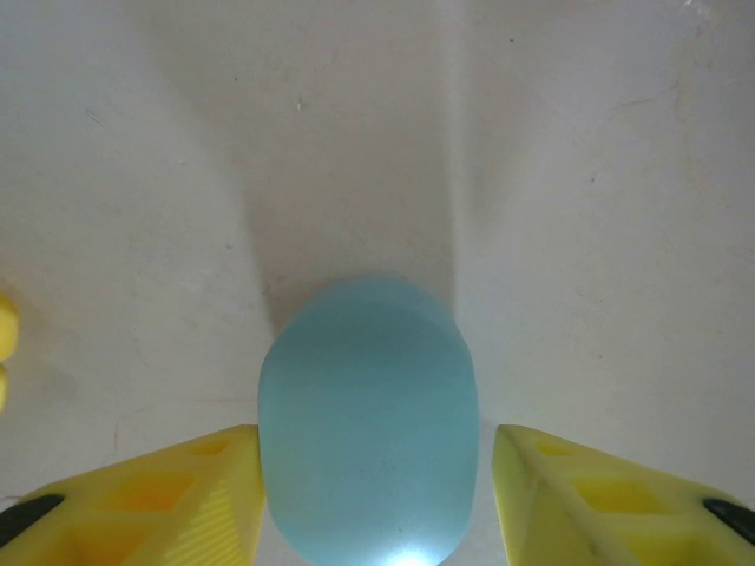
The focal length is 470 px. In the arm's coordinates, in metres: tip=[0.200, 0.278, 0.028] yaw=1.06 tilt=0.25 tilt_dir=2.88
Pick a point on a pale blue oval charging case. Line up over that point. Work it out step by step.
Pale blue oval charging case: at (368, 425)
Where the gripper would land: (381, 448)
Offset right in the image: about -0.002 m
Offset up in the image: about 0.012 m
Image right, in the arm's axes = (cos(yaw), sin(yaw)) = (cos(1.06), sin(1.06)) = (0.489, 0.872)
Image up, in the arm's axes = (-sin(yaw), cos(yaw)) = (-0.872, 0.489)
Move = offset right * image right + offset up * image up = -0.002 * (0.489, 0.872) + 0.012 * (-0.872, 0.489) = (-0.011, 0.004) m
Target = tip + move = (0.200, 0.278) + (-0.011, 0.004) = (0.189, 0.282) m
Distance to move = sqrt((-0.011)^2 + 0.004^2) = 0.012 m
Already lined up (within 0.02 m)? 0.012 < 0.02, so yes
